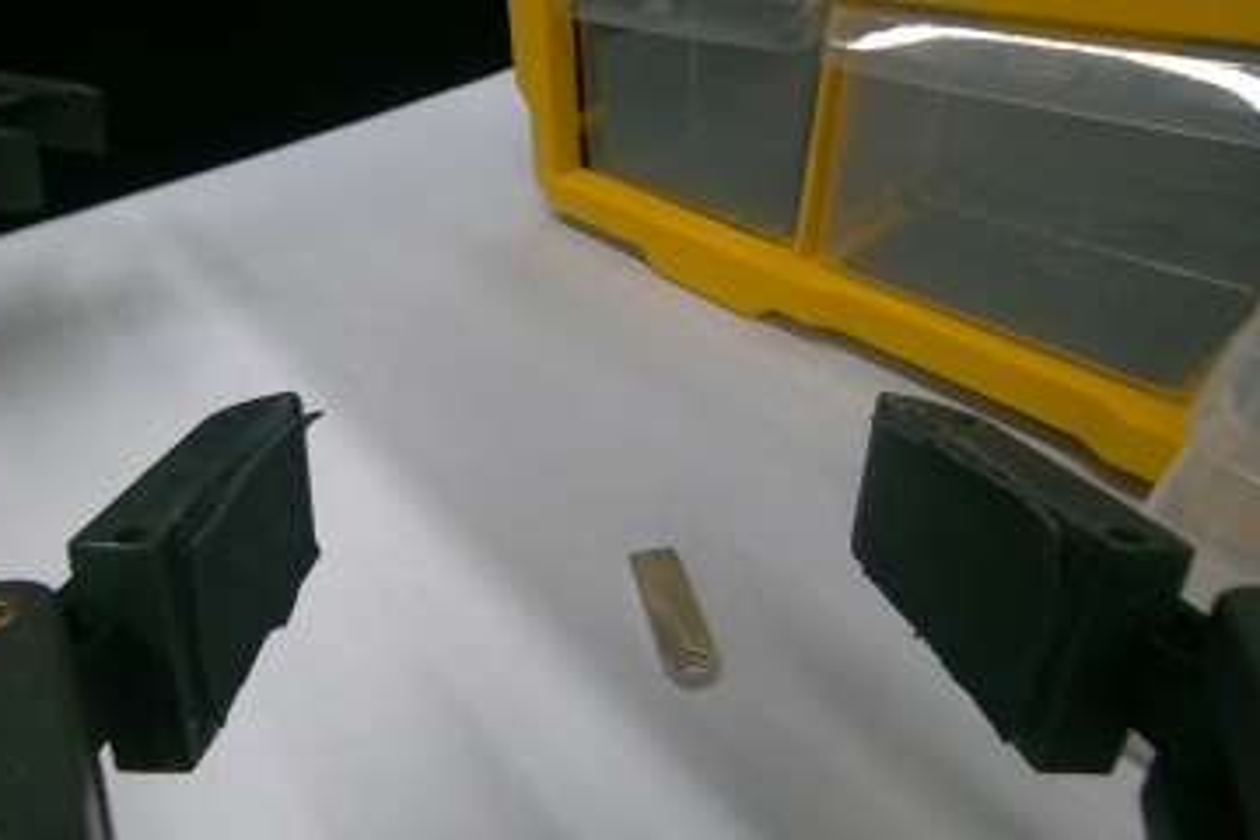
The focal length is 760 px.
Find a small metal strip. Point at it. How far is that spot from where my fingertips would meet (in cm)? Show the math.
Where the fingertips would meet: at (583, 464), depth ≈ 11.2 cm
Small metal strip: at (677, 621), depth ≈ 18.4 cm
Forward = object depth − fingertip depth = 18.4 − 11.2 = 7.2 cm
Right of the fingertips ≈ 2.8 cm
Down from the fingertips ≈ 4.2 cm
Straight-line distance = √(forward² + right² + down²) = √(7.2² + 2.8² + 4.2²) = 8.8 cm
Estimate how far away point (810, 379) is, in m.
0.251
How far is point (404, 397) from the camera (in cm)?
26.4
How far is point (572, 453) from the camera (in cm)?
23.5
